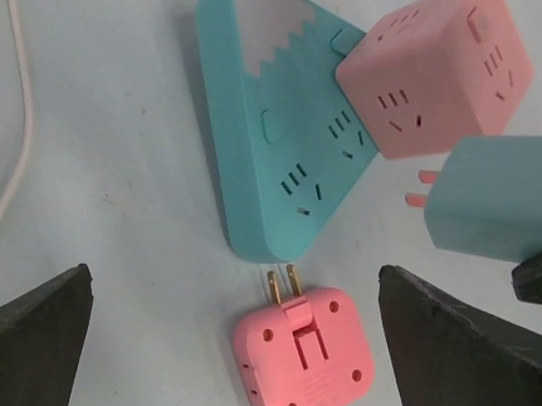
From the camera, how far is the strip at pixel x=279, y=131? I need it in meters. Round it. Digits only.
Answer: 0.23
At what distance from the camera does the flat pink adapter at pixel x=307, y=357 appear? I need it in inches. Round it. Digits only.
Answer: 9
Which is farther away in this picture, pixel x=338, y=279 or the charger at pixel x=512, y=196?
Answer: pixel x=338, y=279
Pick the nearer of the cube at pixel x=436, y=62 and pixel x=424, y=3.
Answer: cube at pixel x=436, y=62
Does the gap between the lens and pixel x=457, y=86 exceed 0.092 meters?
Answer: yes
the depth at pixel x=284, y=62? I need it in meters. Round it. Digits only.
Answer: 0.23
